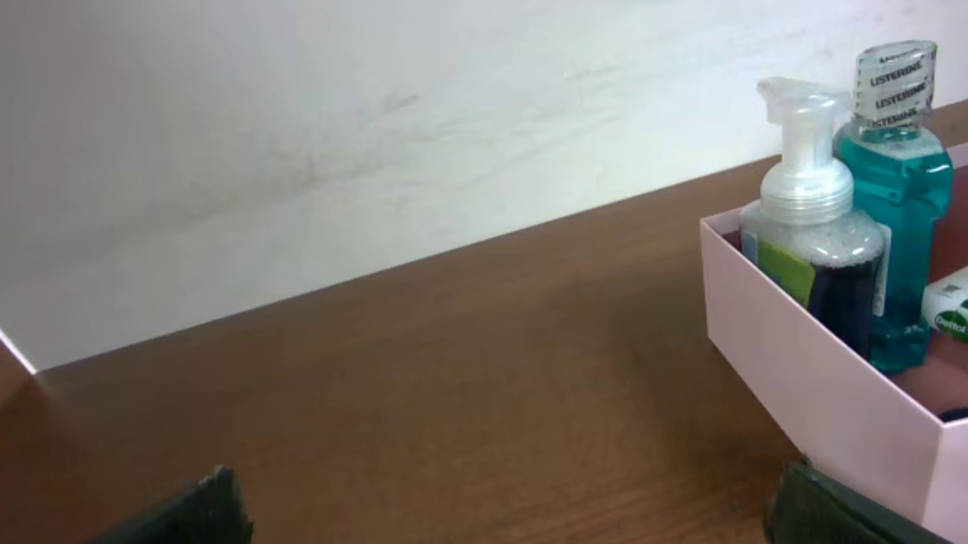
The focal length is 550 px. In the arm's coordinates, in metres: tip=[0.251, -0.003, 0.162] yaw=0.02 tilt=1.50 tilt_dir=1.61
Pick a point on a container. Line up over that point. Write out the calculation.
Container: at (955, 474)
Where the gripper would land: below the picture
Offset right in the picture: about 0.131 m
Offset up in the picture: about 0.064 m
Picture right, in the arm's axes = (cos(yaw), sin(yaw)) = (cos(0.02), sin(0.02)) = (1.000, 0.020)
Picture up, in the arm's axes = (-sin(yaw), cos(yaw)) = (-0.020, 1.000)
Move = offset right * picture right + offset up * picture up = 0.131 * (1.000, 0.020) + 0.064 * (-0.020, 1.000) = (0.130, 0.067) m
Goal = tip + move = (0.251, -0.003) + (0.130, 0.067) = (0.381, 0.064) m
Distance to move = sqrt(0.130^2 + 0.067^2) = 0.146 m
Lined up before moving (within 0.02 m)? 0.146 >= 0.02, so no
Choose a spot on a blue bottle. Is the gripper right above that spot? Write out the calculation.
Blue bottle: at (896, 158)
Where the gripper would land: below the picture
Offset right in the picture: about 0.178 m
Offset up in the picture: about 0.188 m
Picture right, in the arm's axes = (cos(yaw), sin(yaw)) = (cos(0.02), sin(0.02)) = (1.000, 0.020)
Picture up, in the arm's axes = (-sin(yaw), cos(yaw)) = (-0.020, 1.000)
Move = offset right * picture right + offset up * picture up = 0.178 * (1.000, 0.020) + 0.188 * (-0.020, 1.000) = (0.174, 0.192) m
Goal = tip + move = (0.251, -0.003) + (0.174, 0.192) = (0.425, 0.189) m
Distance to move = sqrt(0.174^2 + 0.192^2) = 0.259 m
Lined up (within 0.02 m)? 0.259 >= 0.02, so no
